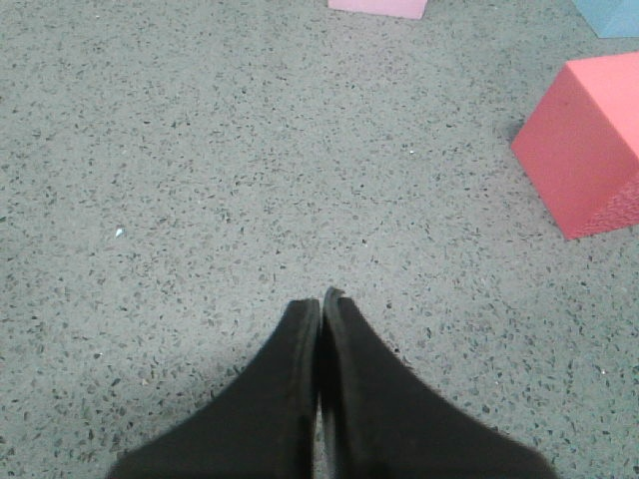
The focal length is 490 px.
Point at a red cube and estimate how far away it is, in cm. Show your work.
Position in the image: (575, 147)
Endpoints: (575, 60), (575, 237)
Apparent span = 237 - 60 = 177 px
Physical span ~ 8.2 cm
Depth = focal length * physical span / apparent span = 490 * 8.2 / 177 = 22.7 cm
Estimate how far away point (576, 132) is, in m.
0.225
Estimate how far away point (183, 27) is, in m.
0.296
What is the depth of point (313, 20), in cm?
31.4
